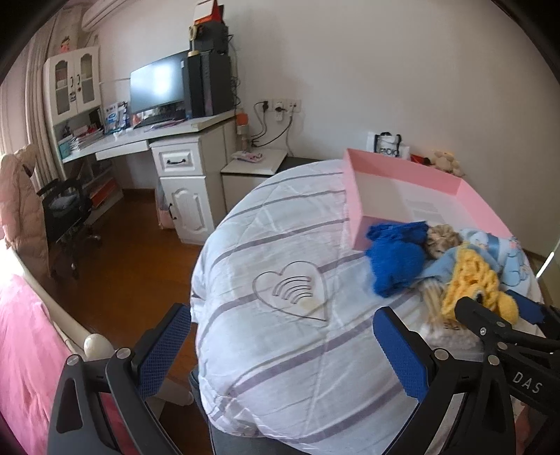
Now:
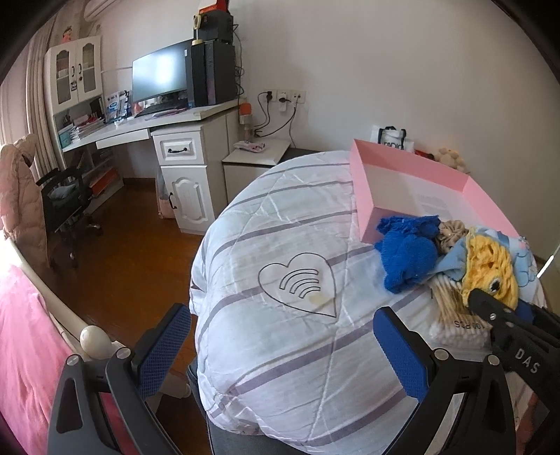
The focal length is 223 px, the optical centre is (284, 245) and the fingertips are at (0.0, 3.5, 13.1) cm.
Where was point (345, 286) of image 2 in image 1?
[336, 292]
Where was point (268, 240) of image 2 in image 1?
[262, 250]
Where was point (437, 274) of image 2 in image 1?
[426, 278]
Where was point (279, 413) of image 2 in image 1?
[273, 411]
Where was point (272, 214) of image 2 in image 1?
[266, 225]
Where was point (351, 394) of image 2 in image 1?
[340, 393]
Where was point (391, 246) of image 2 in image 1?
[379, 252]
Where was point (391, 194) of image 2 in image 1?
[382, 201]
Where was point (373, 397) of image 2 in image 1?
[361, 396]
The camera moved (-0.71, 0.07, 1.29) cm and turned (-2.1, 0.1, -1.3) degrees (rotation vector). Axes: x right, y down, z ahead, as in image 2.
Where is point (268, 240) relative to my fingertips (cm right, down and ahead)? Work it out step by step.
Same point in image 1: (262, 250)
Lens distortion: small
With the camera's turn undone = (262, 250) rotated by (2.1, -0.1, 1.3) degrees = (262, 241)
Parallax in x = 262 - 268 = -6 px, too small to triangulate
Depth ≈ 22.6 cm
Right of the camera = (x - centre x) · depth / focal length = (268 - 284) · 22.6 / 223 = -1.6 cm
Down from the camera = (y - centre y) · depth / focal length = (240 - 245) · 22.6 / 223 = -0.5 cm
Offset = (right, down, depth) - fingertips = (-1.6, -0.5, 22.6) - (0.0, 3.5, 13.1) = (-1.6, -4.0, 9.5) cm
Between the fingers? no
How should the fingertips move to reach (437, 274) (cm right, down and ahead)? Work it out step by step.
Same point in image 1: (426, 278)
Lens distortion: too large to triangulate
Depth ≈ 18.3 cm
Right of the camera ≈ 15.3 cm
Down from the camera ≈ 2.9 cm
Offset = (right, down, depth) - fingertips = (15.3, 2.9, 18.3) - (0.0, 3.5, 13.1) = (15.3, -0.6, 5.2) cm
Between the fingers? no
